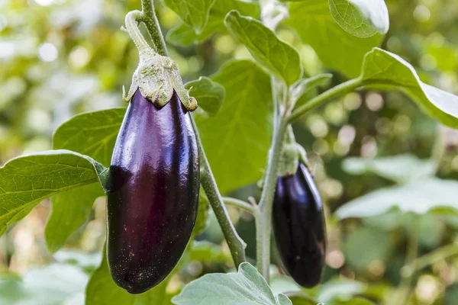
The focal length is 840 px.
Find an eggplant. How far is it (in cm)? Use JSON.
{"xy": [151, 192], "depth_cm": 64.3}
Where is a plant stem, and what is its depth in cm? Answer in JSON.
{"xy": [269, 190], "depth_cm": 83.2}
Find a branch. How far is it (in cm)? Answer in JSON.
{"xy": [220, 206], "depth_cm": 73.7}
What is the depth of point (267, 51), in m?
0.81
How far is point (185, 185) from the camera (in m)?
0.65
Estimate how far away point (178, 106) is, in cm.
67.8
